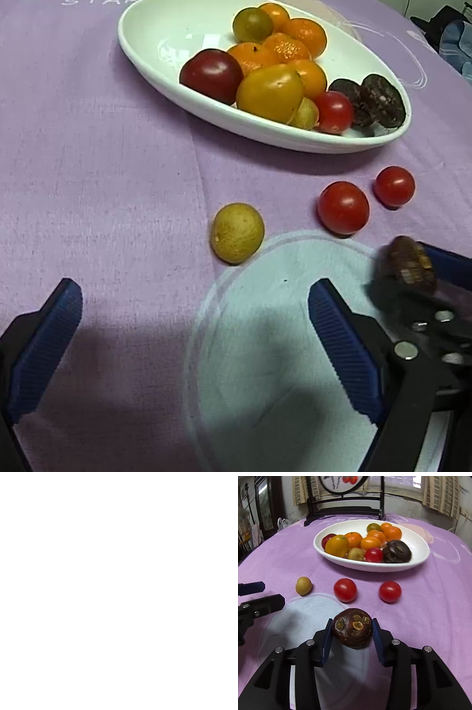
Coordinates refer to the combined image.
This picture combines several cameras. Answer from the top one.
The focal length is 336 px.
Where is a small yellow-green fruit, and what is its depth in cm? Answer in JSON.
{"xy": [236, 233], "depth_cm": 14.8}
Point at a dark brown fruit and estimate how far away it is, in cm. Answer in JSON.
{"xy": [410, 264], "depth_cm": 14.6}
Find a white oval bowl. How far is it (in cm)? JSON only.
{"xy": [161, 31], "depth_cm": 27.4}
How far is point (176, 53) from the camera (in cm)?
26.2
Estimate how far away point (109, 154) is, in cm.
18.6
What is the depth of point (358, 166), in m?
0.222
